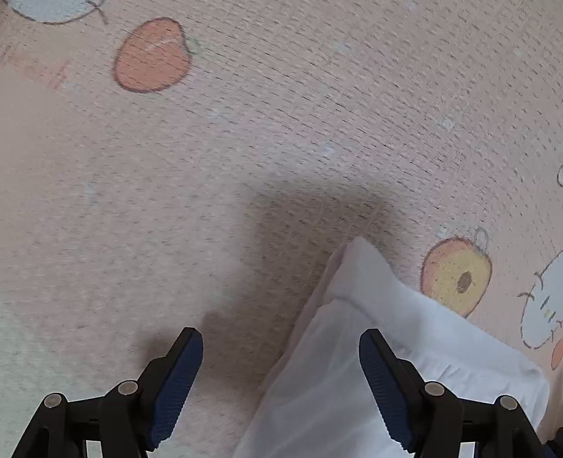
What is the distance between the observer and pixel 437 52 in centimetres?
13.4

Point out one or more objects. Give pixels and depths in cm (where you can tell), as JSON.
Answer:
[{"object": "white garment", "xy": [333, 417], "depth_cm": 12.0}, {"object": "pink cartoon-print blanket", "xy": [283, 128]}]

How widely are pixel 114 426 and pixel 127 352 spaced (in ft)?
0.215

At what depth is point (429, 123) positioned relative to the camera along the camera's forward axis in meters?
0.155

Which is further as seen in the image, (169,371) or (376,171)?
(376,171)

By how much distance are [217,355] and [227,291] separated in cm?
3.1

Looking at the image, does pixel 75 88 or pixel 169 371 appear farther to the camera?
pixel 75 88

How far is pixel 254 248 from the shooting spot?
0.465 ft

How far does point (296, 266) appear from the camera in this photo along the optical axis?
0.144 metres

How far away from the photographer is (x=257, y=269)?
138 millimetres

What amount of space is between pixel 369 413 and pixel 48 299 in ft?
0.579

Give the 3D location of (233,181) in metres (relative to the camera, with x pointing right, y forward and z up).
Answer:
(-0.026, 0.148, 0.026)

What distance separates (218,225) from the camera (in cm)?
14.0

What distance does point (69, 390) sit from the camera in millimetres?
84

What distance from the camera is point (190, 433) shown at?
97mm

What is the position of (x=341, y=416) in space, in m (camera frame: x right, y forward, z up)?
(0.032, 0.120, -0.098)

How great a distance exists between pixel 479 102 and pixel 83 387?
281 mm
